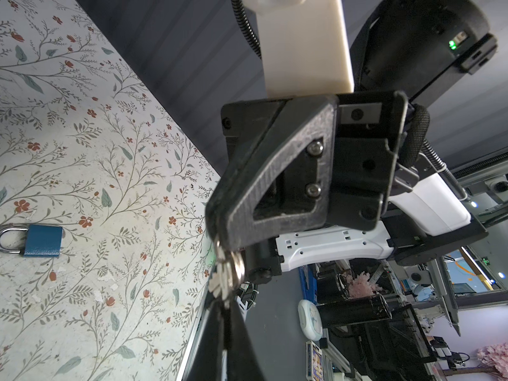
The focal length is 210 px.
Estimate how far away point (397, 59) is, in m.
0.14
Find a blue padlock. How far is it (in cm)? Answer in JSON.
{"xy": [44, 236], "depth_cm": 26.8}
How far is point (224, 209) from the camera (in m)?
0.08
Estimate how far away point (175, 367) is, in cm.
33.5
